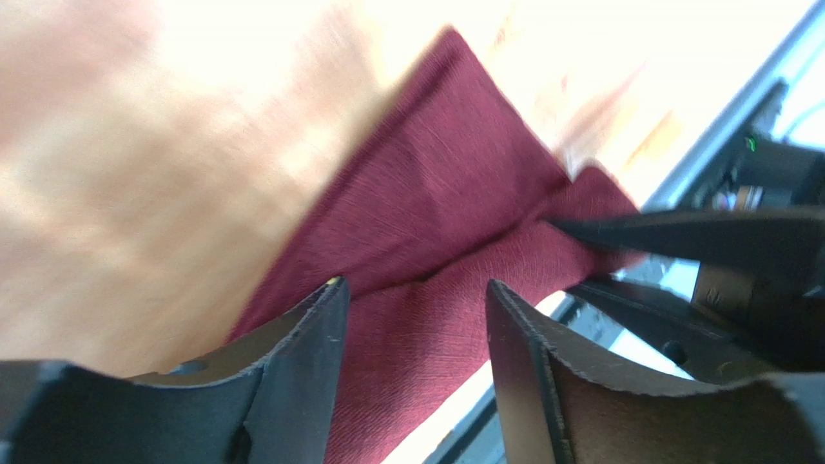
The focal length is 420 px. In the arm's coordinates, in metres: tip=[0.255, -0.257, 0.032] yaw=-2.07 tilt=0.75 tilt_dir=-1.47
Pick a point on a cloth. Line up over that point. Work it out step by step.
Cloth: at (422, 226)
Where the gripper would land: (378, 260)
Gap right in the image ≈ 0.022 m
Gap up in the image ≈ 0.008 m
Image right, in the arm's axes = (cos(yaw), sin(yaw)) = (cos(-2.07), sin(-2.07)) = (-0.479, -0.878)
Image up, in the arm's axes = (-sin(yaw), cos(yaw)) = (0.878, -0.479)
Move = gap right × image right + gap up × image up = 0.022 × (-0.479, -0.878) + 0.008 × (0.878, -0.479) = (-0.004, -0.023) m
Goal = tip + move = (0.255, -0.257) + (-0.004, -0.023) = (0.251, -0.280) m
Distance to move = √((-0.004)² + (-0.023)²) = 0.023 m
Lined up before moving (within 0.02 m)? 0.023 ≥ 0.02, so no
